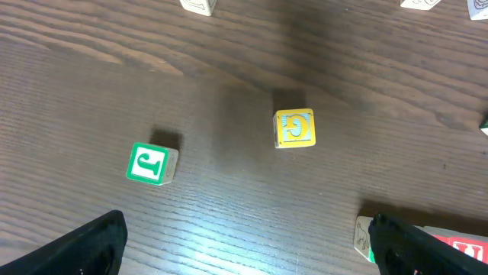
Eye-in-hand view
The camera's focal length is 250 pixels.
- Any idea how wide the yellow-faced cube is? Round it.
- roughly 3 cm
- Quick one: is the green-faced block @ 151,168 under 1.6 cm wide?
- no
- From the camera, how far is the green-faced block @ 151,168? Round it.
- roughly 20 cm
